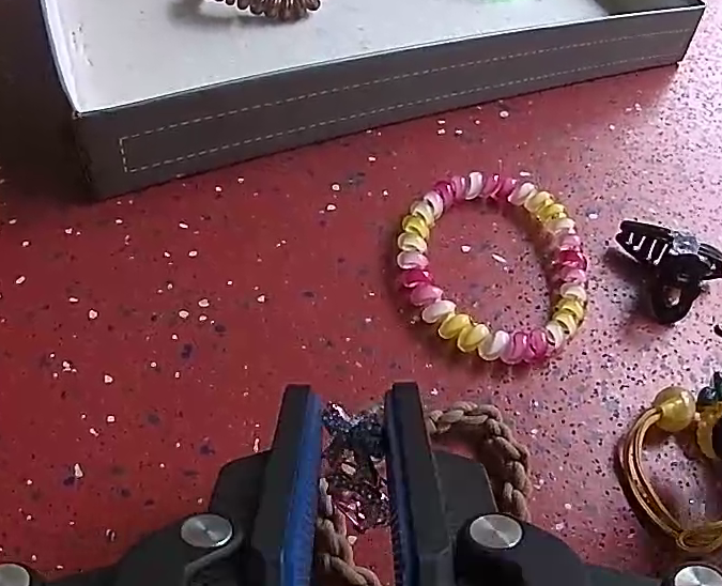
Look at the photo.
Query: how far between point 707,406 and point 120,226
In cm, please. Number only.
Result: 19.1
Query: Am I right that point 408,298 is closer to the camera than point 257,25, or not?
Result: Yep
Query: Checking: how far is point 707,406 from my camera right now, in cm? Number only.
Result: 17.7
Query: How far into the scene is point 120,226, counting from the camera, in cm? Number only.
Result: 20.1
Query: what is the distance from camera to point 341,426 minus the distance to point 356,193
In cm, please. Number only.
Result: -9.1
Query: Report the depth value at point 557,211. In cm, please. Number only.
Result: 21.5
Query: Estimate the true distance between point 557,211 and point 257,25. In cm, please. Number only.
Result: 15.1
